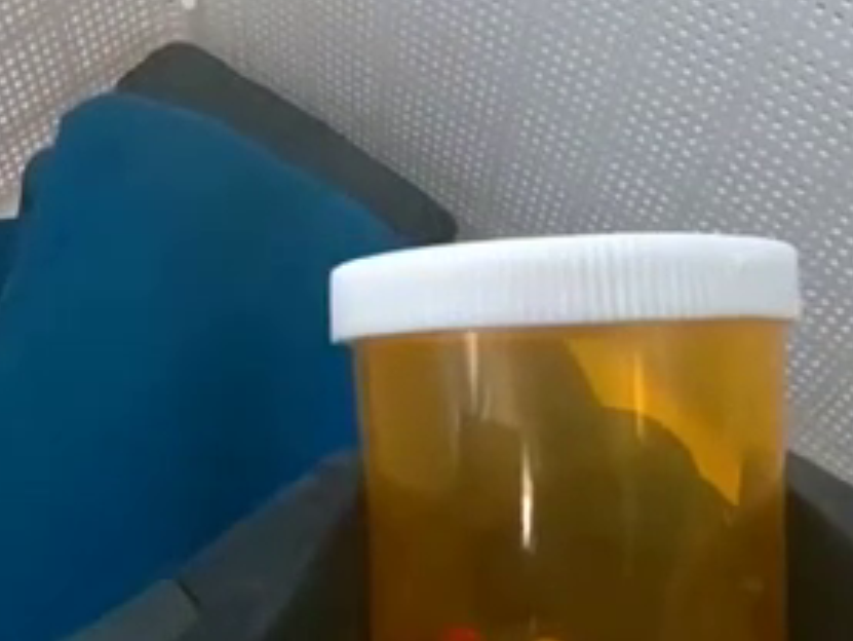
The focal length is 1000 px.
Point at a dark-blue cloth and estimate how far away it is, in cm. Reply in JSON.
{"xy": [69, 408], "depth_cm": 14.5}
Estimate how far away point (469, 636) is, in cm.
8.4
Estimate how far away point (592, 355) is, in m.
0.083
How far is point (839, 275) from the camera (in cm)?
22.4
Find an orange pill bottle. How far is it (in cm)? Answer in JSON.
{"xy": [568, 559], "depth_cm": 8.3}
